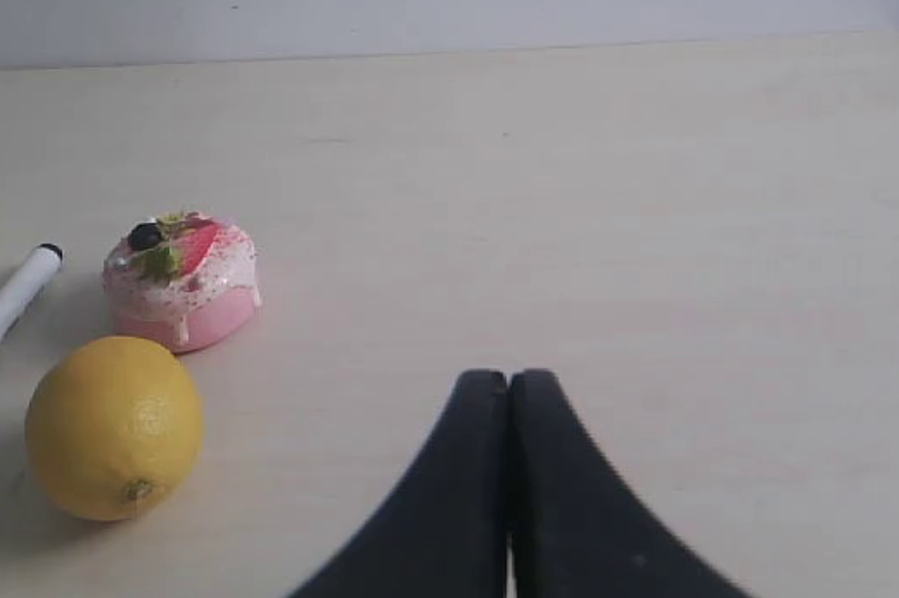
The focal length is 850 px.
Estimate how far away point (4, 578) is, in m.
0.28
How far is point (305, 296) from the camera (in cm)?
41.3
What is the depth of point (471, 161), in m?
0.53
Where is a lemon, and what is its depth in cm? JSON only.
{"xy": [113, 427], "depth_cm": 28.0}
